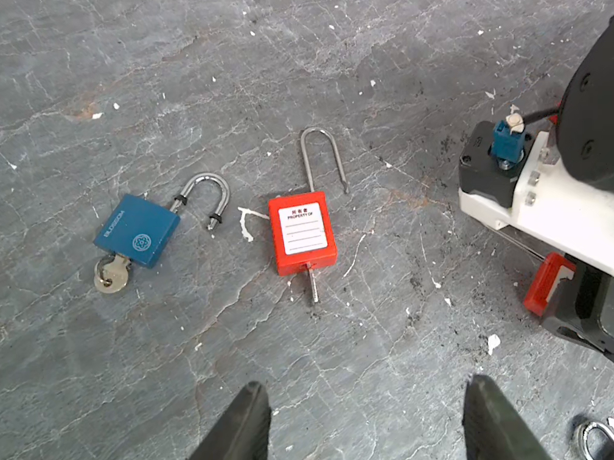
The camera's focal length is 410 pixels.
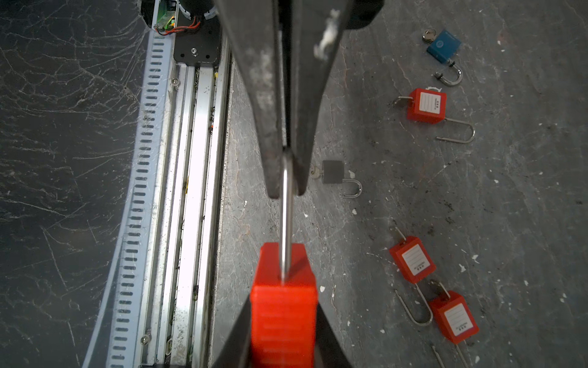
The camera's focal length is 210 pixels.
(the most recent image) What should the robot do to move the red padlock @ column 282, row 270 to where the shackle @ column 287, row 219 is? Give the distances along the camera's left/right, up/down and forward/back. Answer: Right: 0.2cm, up: 1.5cm, forward: 0.2cm.
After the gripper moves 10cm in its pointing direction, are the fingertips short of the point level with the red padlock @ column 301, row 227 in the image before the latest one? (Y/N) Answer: Y.
